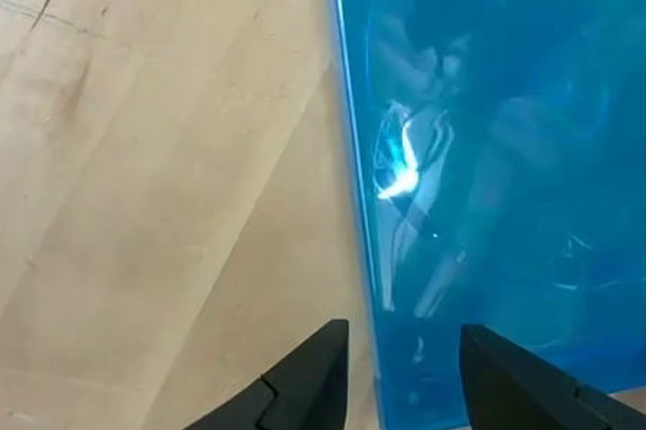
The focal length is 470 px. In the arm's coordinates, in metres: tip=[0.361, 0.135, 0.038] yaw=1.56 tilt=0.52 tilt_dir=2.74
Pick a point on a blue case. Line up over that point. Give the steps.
Blue case: at (546, 144)
Where the gripper would land: (387, 342)
Error right in the image ~ 0.049 m
Error up in the image ~ 0.061 m
Image right, in the arm's axes = (cos(yaw), sin(yaw)) = (cos(1.56), sin(1.56)) = (0.011, 1.000)
Image up, in the arm's axes = (-sin(yaw), cos(yaw)) = (-1.000, 0.011)
Move = error right * image right + error up * image up = 0.049 * (0.011, 1.000) + 0.061 * (-1.000, 0.011) = (-0.060, 0.050) m
Target = tip + move = (0.361, 0.135) + (-0.060, 0.050) = (0.301, 0.185) m
Length of the move = sqrt((-0.060)**2 + 0.050**2) = 0.078 m
Lined up before moving (within 0.02 m)? 0.078 >= 0.02, so no
